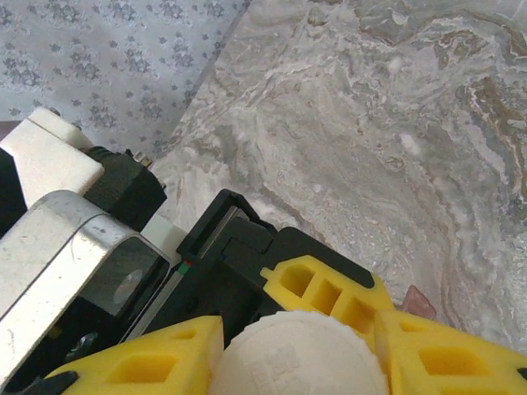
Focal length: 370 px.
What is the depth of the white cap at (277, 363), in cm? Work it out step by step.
Physical size ≈ 3.4 cm
Opposite edges: (220, 363), (377, 363)
Apparent size = 377 - 220 = 157 px
Depth = focal length · physical size / apparent size = 370 · 3.4 / 157 = 8.0 cm
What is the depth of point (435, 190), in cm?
34.6
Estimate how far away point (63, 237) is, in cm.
7.8
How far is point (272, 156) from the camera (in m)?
0.491
